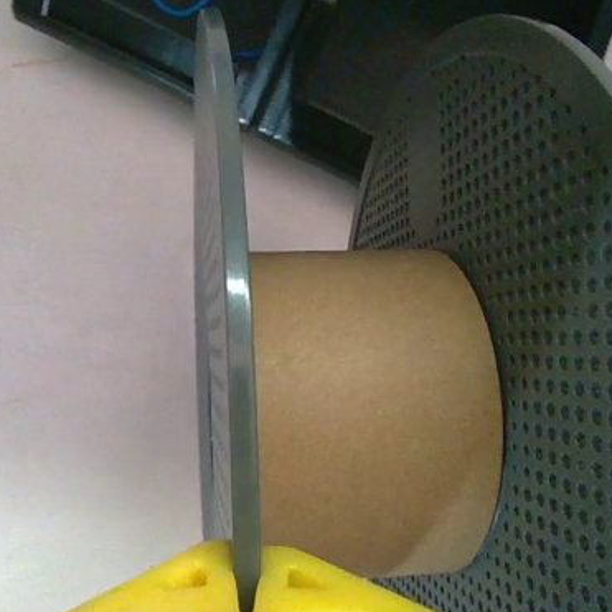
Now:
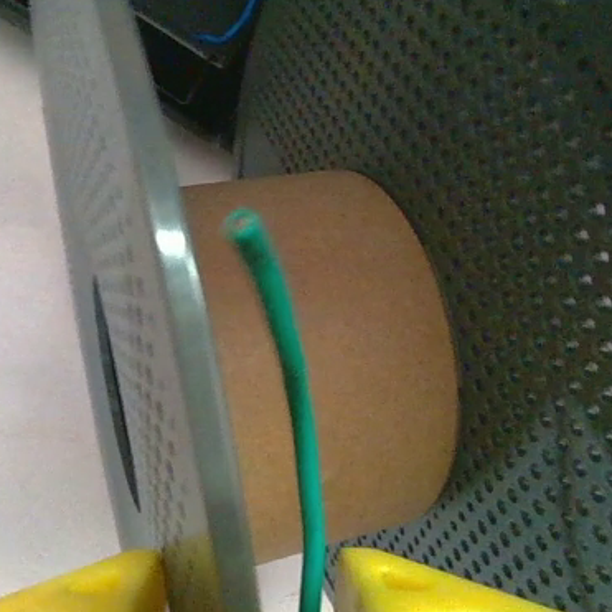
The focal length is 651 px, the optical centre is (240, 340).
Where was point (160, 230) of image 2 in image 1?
moved
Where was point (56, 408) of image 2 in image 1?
[143, 346]
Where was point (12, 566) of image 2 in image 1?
[115, 470]
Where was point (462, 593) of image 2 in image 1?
on the gripper
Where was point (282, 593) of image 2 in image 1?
hidden
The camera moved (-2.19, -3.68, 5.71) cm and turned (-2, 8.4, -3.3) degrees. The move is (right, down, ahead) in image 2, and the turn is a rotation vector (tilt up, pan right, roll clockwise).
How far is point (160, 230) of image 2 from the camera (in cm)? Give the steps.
In image 1: it moved, so can't triangulate
Estimated depth ≈ 5.5 cm
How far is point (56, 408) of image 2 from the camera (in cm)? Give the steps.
In image 1: (143, 346)
Lens distortion: small
With the camera's turn undone = (143, 346) rotated by (2, -8.4, 3.3) degrees = (43, 314)
Parallax in y = 314 - 408 = -94 px
Pixels from centre = 314 - 340 = -26 px
Depth = (focal length × move down - pixels from centre × move ahead) / parallax = (651 × (-3.68) - (-26) × 5.71) / (-94) = (-2395.68 - (-148.46)) / (-94) = -2247.22 / (-94) = 23.9 cm
